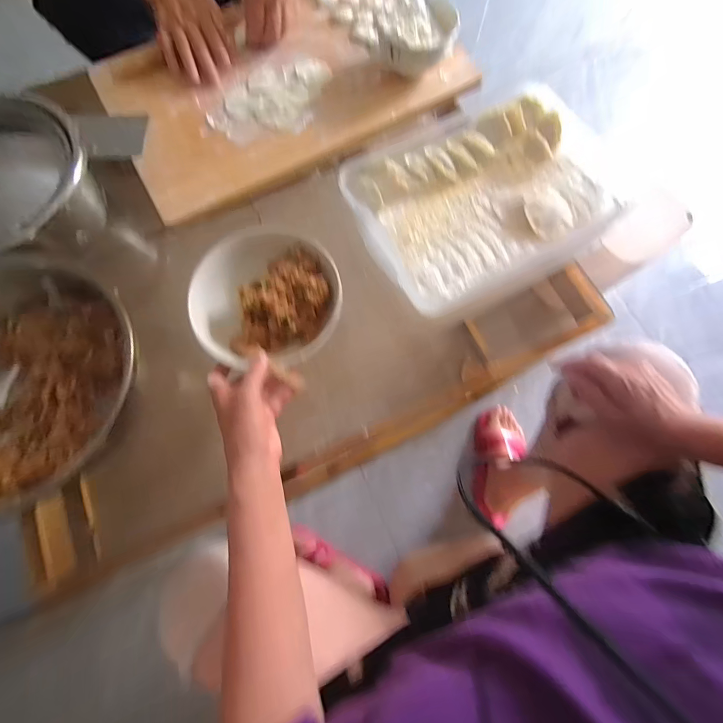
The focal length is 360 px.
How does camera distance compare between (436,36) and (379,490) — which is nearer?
(436,36)

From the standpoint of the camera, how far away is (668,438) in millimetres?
376

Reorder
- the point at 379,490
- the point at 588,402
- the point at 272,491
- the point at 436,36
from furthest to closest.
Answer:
the point at 379,490 > the point at 436,36 > the point at 588,402 > the point at 272,491

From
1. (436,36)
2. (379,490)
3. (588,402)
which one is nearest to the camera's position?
(588,402)

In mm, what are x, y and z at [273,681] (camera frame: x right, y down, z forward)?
(-69, 252, 281)

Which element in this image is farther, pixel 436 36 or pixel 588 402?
pixel 436 36

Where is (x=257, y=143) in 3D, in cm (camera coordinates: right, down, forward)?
(-16.6, -34.6, 56.7)

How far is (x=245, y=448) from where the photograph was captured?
0.334 metres

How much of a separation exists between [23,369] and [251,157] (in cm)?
44.4

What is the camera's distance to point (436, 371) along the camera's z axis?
0.877m

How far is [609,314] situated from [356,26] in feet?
2.124

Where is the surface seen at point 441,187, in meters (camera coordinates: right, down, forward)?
(0.103, -0.224, 0.459)

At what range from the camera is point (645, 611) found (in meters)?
0.212

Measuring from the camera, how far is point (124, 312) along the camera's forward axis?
0.385 m

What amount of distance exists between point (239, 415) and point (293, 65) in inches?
23.79

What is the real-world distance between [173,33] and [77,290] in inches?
18.58

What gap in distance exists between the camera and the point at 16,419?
457 millimetres

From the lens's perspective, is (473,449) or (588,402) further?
(473,449)

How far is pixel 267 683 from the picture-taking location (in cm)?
27.8

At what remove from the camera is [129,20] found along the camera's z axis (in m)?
0.662

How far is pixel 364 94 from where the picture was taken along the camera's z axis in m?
0.586

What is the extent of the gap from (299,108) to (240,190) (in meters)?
0.168

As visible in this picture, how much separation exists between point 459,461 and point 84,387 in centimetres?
72.5
